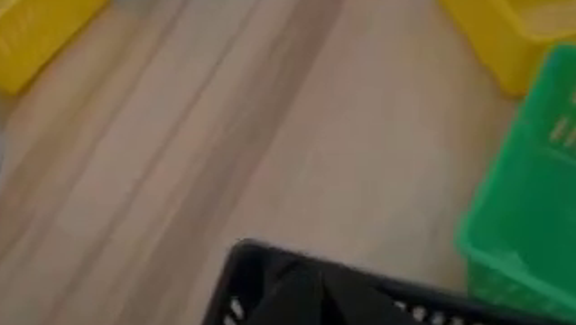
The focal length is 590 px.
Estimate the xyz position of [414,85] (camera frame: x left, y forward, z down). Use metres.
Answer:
(-0.069, 0.324, -0.041)

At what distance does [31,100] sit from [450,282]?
0.799 ft

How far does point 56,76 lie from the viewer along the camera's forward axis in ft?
1.10

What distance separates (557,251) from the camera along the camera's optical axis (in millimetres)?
267

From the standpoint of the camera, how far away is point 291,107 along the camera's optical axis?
1.043 feet

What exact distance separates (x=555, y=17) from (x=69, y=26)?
281mm

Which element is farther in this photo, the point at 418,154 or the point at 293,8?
the point at 293,8

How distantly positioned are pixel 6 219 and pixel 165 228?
8.1 centimetres

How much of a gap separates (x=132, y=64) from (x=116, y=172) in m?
0.07

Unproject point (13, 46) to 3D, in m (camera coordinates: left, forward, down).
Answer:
(0.141, 0.300, -0.060)

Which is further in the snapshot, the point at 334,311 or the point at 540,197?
the point at 540,197

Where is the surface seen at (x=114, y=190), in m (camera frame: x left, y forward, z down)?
(0.088, 0.293, 0.014)

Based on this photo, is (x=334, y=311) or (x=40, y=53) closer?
(x=334, y=311)

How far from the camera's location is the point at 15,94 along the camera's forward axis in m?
0.33

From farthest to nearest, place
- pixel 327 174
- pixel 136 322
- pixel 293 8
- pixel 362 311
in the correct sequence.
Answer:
pixel 293 8 > pixel 327 174 > pixel 136 322 > pixel 362 311

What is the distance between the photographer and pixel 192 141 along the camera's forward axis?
0.31 meters

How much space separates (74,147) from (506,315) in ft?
0.74

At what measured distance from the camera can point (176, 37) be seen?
1.149 ft

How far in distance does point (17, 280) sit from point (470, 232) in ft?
0.67

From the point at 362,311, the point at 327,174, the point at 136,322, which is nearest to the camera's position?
the point at 362,311

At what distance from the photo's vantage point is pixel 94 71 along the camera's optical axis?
1.109 feet

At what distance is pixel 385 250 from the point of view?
27.1 centimetres

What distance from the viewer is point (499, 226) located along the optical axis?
0.27 meters
